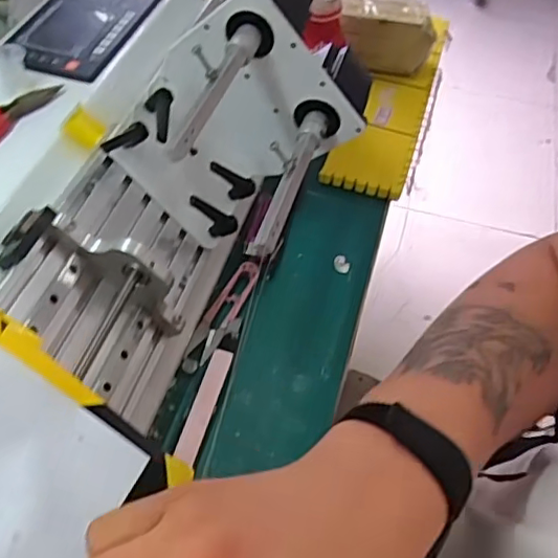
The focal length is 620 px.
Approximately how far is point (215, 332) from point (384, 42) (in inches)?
16.66

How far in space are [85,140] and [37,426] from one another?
0.220 meters

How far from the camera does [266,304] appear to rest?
52.9cm

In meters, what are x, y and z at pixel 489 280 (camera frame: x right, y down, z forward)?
(0.140, 0.000, 0.426)

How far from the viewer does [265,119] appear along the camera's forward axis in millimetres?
500

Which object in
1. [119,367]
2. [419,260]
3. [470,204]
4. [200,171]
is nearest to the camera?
[119,367]

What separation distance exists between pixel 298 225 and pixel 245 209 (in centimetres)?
6.4

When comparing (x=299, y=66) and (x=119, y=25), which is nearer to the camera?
(x=299, y=66)

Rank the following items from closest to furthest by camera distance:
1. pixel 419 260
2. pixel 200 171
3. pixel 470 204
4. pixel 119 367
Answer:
pixel 119 367 < pixel 200 171 < pixel 419 260 < pixel 470 204

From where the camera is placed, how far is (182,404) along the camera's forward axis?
0.457m

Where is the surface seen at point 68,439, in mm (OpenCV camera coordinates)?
(-113, 86, 324)

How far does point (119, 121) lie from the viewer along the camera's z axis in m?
0.462

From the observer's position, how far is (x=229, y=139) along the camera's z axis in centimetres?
52.3

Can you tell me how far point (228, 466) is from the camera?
0.435 metres

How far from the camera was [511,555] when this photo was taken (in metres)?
0.345

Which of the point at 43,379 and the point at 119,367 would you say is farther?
the point at 119,367

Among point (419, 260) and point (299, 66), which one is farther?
point (419, 260)

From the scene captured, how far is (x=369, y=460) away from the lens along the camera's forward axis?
0.296m

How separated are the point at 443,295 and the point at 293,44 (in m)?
1.212

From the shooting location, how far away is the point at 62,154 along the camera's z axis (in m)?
0.446

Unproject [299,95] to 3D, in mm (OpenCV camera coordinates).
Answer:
(16, -141, 477)

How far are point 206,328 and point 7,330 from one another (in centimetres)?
20.0
